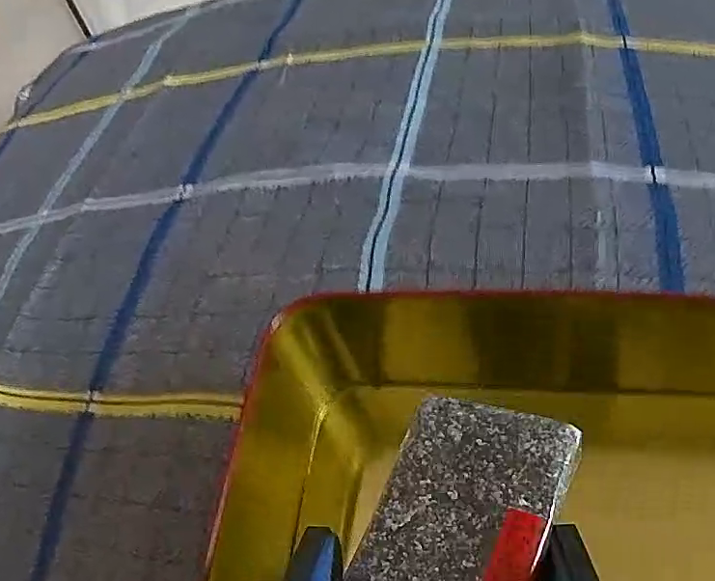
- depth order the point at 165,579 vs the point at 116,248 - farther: the point at 116,248
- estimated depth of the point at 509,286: 7.5 in
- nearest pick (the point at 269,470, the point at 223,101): the point at 269,470
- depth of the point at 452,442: 4.3 in
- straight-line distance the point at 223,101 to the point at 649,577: 11.7 in
